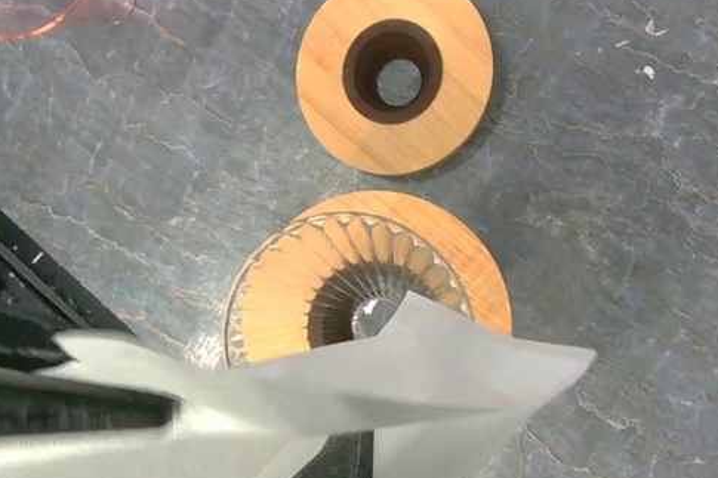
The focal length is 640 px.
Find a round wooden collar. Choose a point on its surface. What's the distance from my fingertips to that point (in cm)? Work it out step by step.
Where the fingertips would meet: at (373, 411), depth ≈ 14.9 cm
Round wooden collar: at (387, 19), depth ≈ 38.0 cm
Ahead = object depth - fingertip depth = 38.0 - 14.9 = 23.1 cm
Right of the fingertips ≈ 0.5 cm
Down from the fingertips ≈ -20.7 cm
Straight-line distance = √(ahead² + right² + down²) = √(23.1² + 0.5² + (-20.7)²) = 31.0 cm
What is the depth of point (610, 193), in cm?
39.2
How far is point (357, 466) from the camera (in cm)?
10.1
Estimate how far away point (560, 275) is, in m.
0.404
